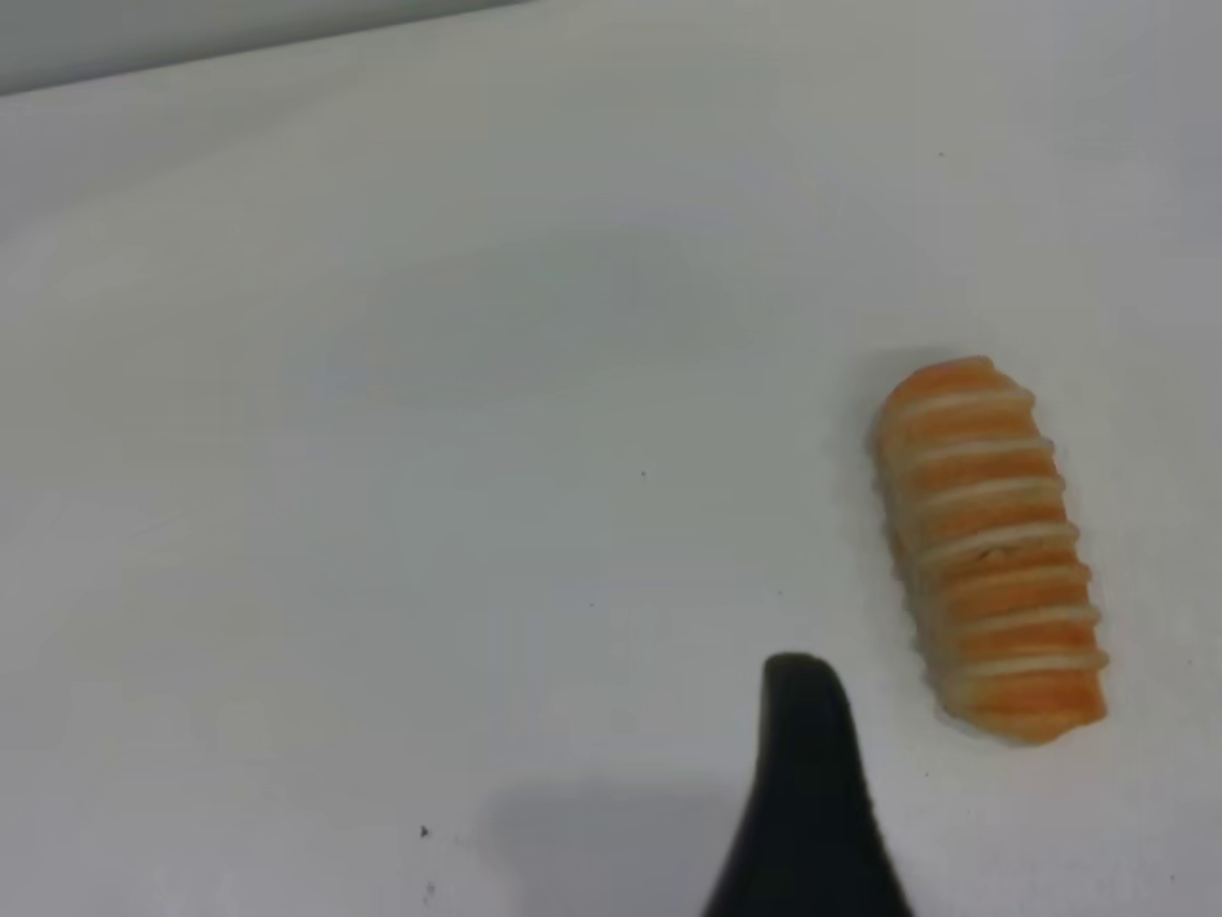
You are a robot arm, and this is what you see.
width across the long bread at 990,547	2.6 inches.
physical length of the long bread at 990,547	5.8 inches.
the long bread at 990,547 z distance from camera	16.8 inches.
